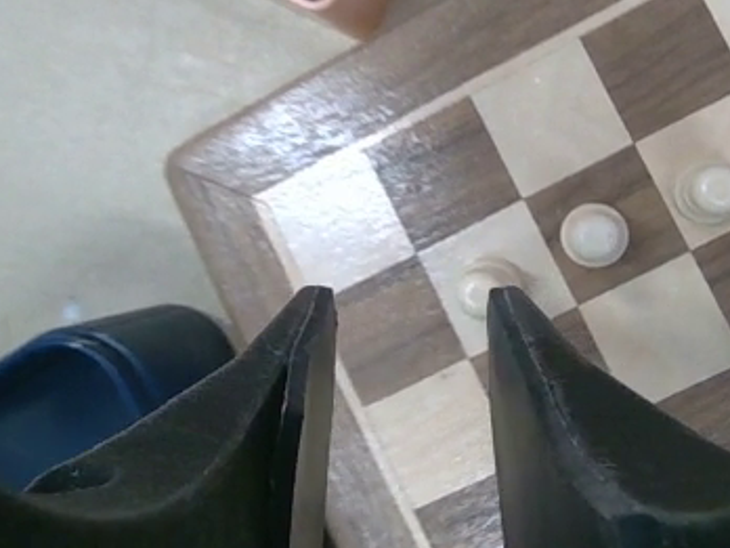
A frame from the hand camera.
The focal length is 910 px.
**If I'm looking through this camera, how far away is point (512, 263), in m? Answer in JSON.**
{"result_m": 0.228}

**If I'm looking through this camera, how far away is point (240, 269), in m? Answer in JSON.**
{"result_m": 0.247}

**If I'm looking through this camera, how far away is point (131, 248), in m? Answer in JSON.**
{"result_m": 0.282}

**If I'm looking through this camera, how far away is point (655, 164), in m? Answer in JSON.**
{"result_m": 0.218}

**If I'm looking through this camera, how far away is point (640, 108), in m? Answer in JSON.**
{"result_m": 0.218}

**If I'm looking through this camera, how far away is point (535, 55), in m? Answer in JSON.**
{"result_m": 0.224}

